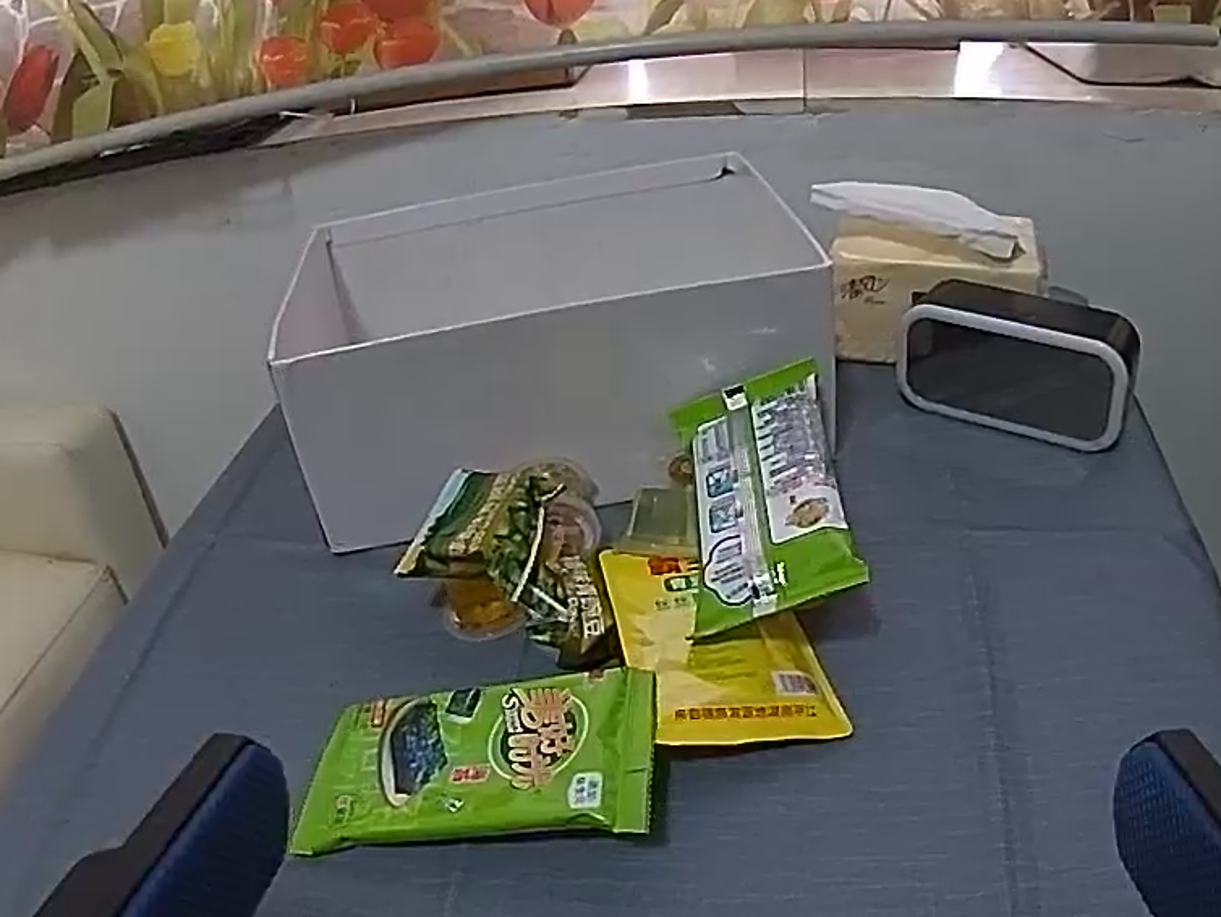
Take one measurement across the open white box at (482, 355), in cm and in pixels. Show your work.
Physical span: about 28.3 cm
Edges: (279, 400), (833, 280)
Span in pixels = sqrt((833 - 279)^2 + (400 - 280)^2) = 567 px
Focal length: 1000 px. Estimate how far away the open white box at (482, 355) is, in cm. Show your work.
Depth = focal length * physical span / span in pixels = 1000 * 28.3 / 567 = 49.9 cm
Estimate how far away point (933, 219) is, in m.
0.571
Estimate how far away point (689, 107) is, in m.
0.751
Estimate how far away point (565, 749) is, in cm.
36.3
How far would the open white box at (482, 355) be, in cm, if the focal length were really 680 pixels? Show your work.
Depth = focal length * physical span / span in pixels = 680 * 28.3 / 567 = 33.9 cm
